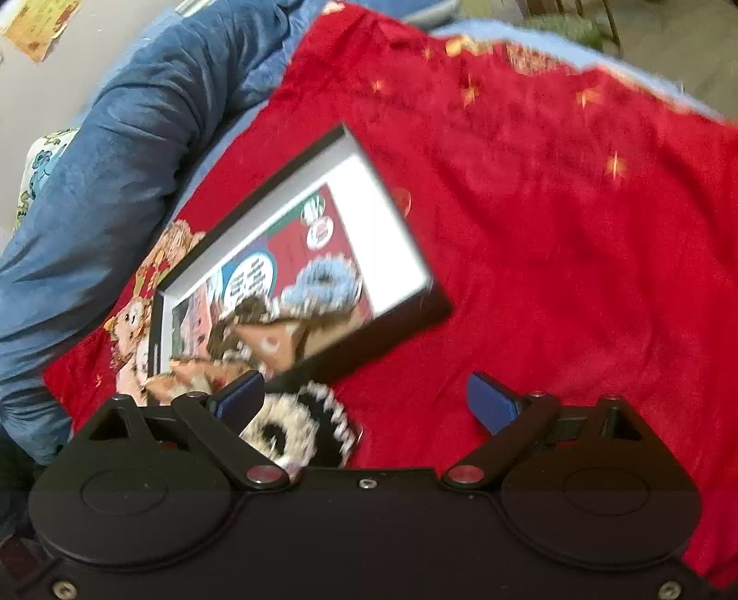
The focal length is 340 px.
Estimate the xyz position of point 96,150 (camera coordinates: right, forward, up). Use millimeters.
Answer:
(-487, 435, 252)

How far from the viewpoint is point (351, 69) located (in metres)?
0.43

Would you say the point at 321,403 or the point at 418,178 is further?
the point at 418,178

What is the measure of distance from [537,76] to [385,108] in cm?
16.8

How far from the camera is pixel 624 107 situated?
18.5cm

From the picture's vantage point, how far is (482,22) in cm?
40.8

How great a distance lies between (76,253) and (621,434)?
748 mm

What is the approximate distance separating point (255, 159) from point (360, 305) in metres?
0.34

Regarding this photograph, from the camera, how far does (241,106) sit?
642 millimetres

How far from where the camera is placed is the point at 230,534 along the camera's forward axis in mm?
39

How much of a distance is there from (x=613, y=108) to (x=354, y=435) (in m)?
0.31

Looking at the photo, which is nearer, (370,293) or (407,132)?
(370,293)

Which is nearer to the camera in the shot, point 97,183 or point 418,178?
point 418,178

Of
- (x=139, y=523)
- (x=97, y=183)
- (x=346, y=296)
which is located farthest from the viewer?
(x=97, y=183)

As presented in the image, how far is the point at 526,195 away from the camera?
0.21 metres

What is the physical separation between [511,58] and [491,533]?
38.1 centimetres

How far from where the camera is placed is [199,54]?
488 mm

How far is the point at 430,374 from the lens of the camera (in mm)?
199

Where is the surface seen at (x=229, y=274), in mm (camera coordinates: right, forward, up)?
(-151, 355, 17)

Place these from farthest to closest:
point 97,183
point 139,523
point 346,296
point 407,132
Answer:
point 97,183, point 407,132, point 346,296, point 139,523

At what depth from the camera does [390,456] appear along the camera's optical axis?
0.627 feet

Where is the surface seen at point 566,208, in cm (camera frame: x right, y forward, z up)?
(12.8, 18.9, 5.2)

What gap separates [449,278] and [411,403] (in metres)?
0.08
